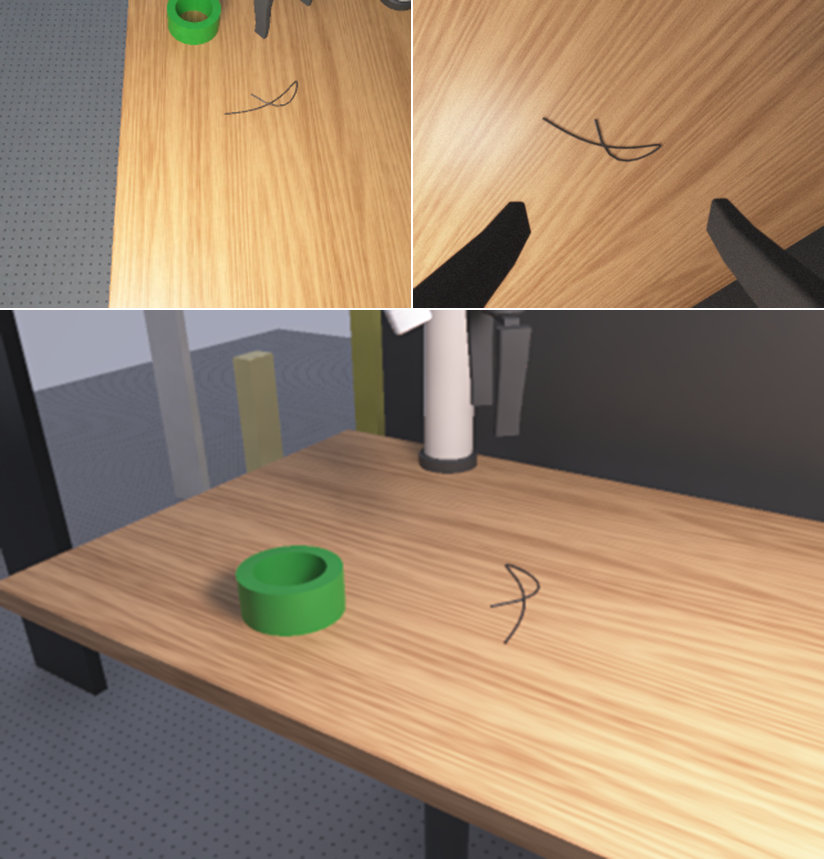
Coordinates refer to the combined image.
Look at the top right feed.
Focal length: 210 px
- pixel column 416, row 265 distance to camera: 40.3 centimetres.
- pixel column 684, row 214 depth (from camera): 35.2 centimetres.
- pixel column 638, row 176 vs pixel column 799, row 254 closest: Pixel column 638, row 176.
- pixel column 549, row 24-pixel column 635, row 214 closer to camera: Pixel column 549, row 24.
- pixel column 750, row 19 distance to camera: 24.1 centimetres.
